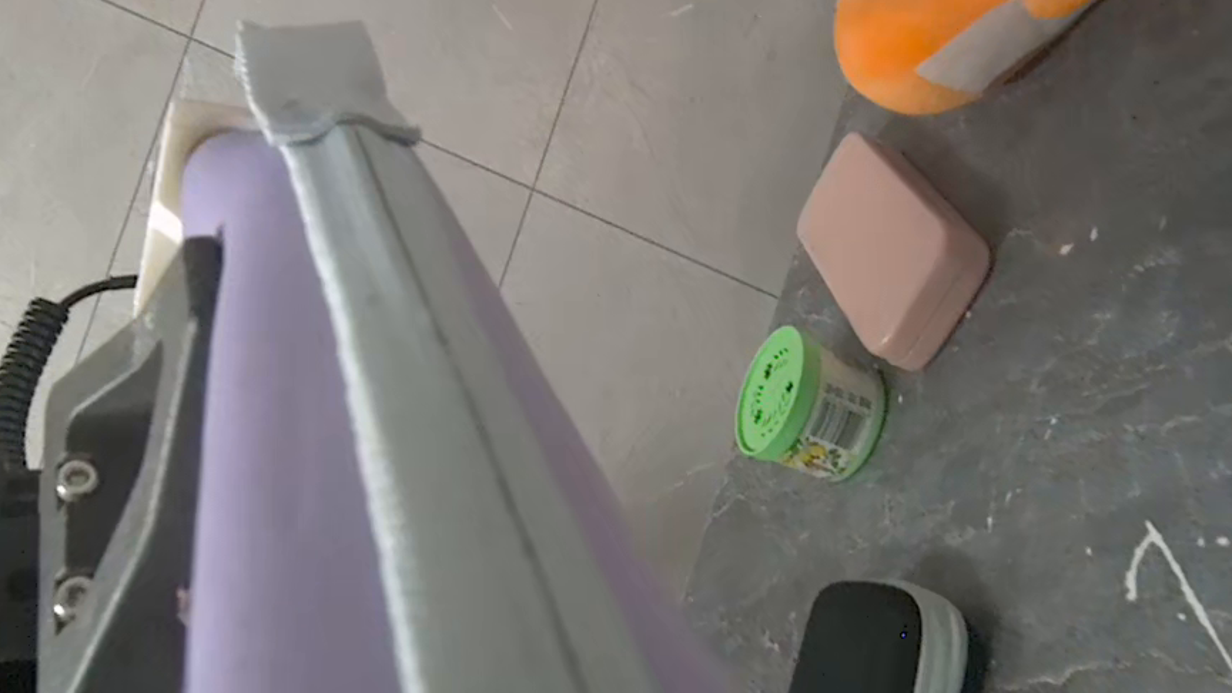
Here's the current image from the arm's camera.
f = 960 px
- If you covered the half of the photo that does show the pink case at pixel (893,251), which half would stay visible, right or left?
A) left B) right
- A
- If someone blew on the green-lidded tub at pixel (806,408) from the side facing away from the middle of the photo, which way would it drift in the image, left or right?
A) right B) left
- B
